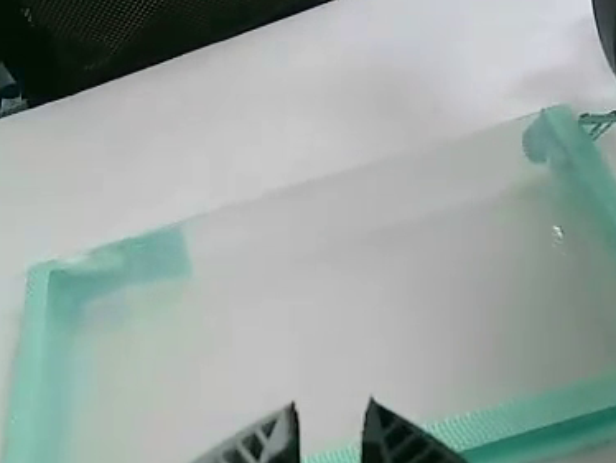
How far apart are the spot at pixel [407, 308] and the spot at pixel [262, 137] in real space, point to point (inches)? Roughly is fine. Digits only.
6

How far apart are the spot at pixel [401, 172] and the spot at pixel [417, 112] in real space, point to point (inches)? Roughly is fine. Digits only.
2

How far apart are the spot at pixel [494, 182] and the spot at pixel [437, 303] in real space, point to point (inches)? Roughly is fine. Digits only.
3

The spot at pixel [417, 112] — depth (inches)? Roughly is fine. Digits only.
14

How far is the spot at pixel [494, 182] from me, looking through this camera (inches)? Roughly is fine. Digits only.
12

Verify: the spot at pixel [437, 303] has smaller depth from the camera than the spot at pixel [262, 137]. Yes or no?
Yes

Find which of the spot at pixel [407, 308] and the spot at pixel [185, 193] lies farther from the camera.
spot at pixel [185, 193]

